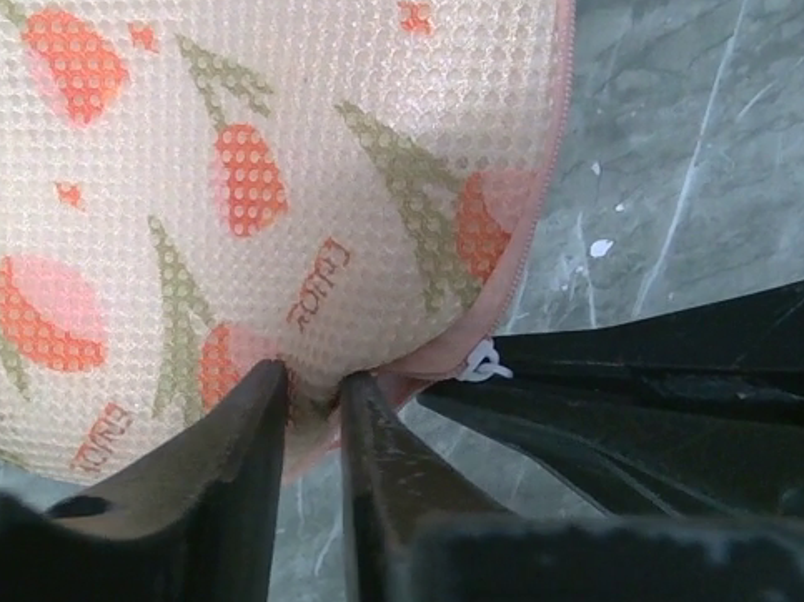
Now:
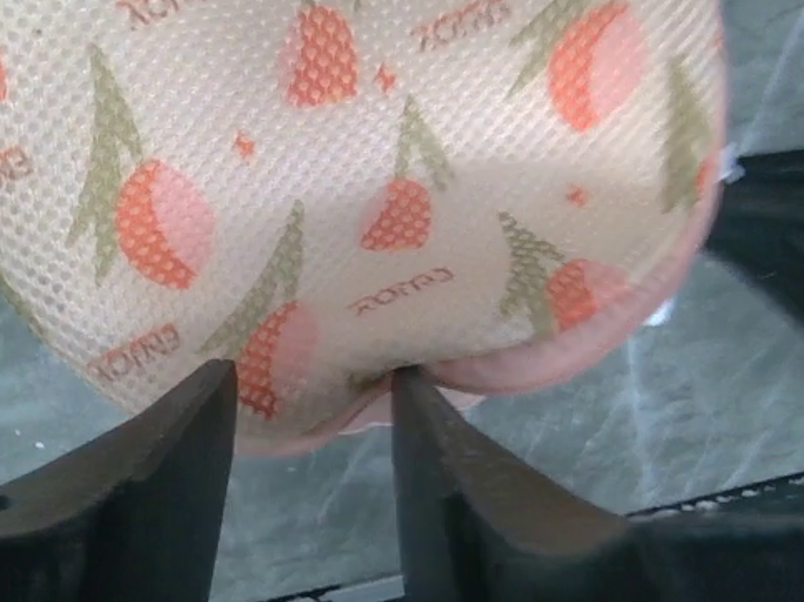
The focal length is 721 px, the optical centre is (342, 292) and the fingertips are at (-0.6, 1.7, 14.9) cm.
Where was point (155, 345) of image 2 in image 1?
[109, 428]
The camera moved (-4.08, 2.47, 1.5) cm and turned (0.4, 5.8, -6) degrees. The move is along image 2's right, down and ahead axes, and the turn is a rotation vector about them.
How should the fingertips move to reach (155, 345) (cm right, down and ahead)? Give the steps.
In image 1: (109, 428)
Lens distortion: small
With the camera's turn undone = (109, 428) rotated by (-0.4, -5.8, 6) degrees = (11, 409)
Parallax in x = 11 − 155 = -144 px
Pixels from centre = 11 − 342 = -331 px
Depth = (focal length × move right − pixels from centre × move ahead) ÷ parallax = (721 × (-4.08) − (-331) × 1.5) ÷ (-144) = (-2941.68 − (-496.5)) ÷ (-144) = -2445.18 ÷ (-144) = 17.0 cm
Right of the camera = (x − centre x) × depth ÷ focal length = (155 − 342) × 17.0 ÷ 721 = -4.4 cm
Down from the camera = (y − centre y) × depth ÷ focal length = (345 − 292) × 17.0 ÷ 721 = 1.2 cm
From the fingertips = (right, down, depth) − fingertips = (-4.4, 1.2, 17.0) − (-0.6, 1.7, 14.9) = (-3.8, -0.5, 2.1) cm
Between the fingers? no
